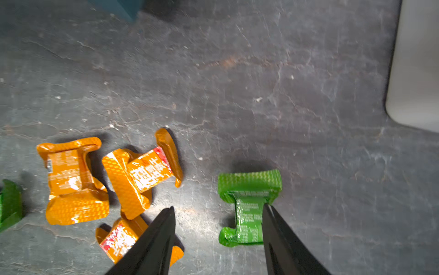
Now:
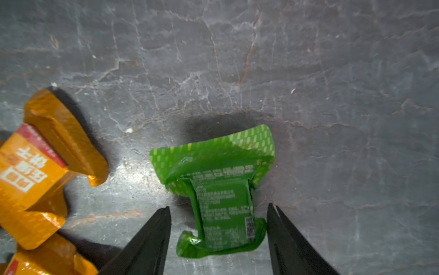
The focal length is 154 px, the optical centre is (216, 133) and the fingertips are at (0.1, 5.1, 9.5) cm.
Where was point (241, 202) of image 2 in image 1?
[261, 212]
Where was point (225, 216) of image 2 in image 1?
[251, 219]
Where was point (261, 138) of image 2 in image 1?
[275, 177]
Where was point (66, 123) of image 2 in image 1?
[172, 149]
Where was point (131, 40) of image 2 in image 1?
[213, 112]
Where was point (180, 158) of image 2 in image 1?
[230, 180]
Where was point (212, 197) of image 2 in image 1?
[245, 206]
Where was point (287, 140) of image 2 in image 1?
[289, 182]
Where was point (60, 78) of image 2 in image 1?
[171, 124]
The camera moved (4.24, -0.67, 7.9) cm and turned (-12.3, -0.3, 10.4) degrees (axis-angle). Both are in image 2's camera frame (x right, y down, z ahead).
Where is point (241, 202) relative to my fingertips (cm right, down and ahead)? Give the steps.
Same point in image 1: (261, 212)
Lens distortion: small, but non-square pixels can throw off triangulation
Depth ≈ 8.9 cm
Right of the camera ≈ 1.5 cm
Down from the camera ≈ 3.8 cm
Offset = (right, down, depth) - fingertips = (1.5, 3.8, 8.9) - (0.1, 5.1, 9.5) = (1.4, -1.3, -0.6) cm
Between the fingers? maybe
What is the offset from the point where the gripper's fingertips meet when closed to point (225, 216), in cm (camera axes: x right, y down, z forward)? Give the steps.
Same point in image 1: (251, 219)
Lens distortion: small, but non-square pixels can throw off triangulation
Depth ≈ 8.9 cm
Right of the camera ≈ 0.5 cm
Down from the camera ≈ 4.5 cm
Offset = (right, down, depth) - fingertips = (0.5, 4.5, 8.9) - (0.1, 5.1, 9.5) = (0.4, -0.6, -0.6) cm
Between the fingers? yes
